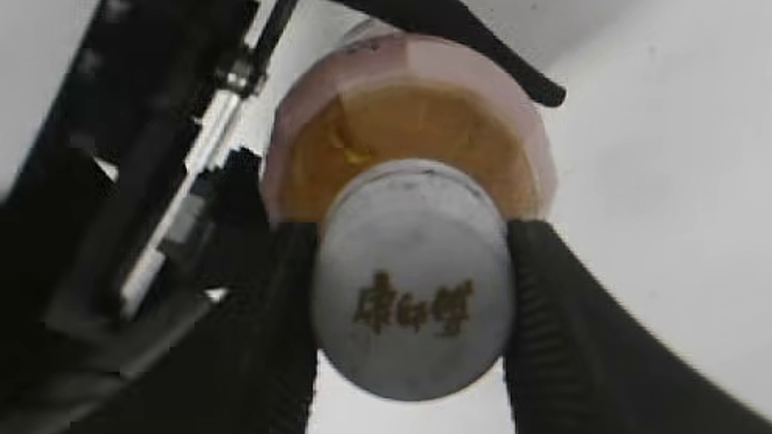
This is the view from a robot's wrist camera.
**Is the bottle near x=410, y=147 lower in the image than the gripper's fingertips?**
no

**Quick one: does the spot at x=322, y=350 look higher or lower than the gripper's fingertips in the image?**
lower

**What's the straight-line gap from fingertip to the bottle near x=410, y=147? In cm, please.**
about 2.5 centimetres

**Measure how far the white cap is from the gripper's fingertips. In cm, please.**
about 2.4 centimetres

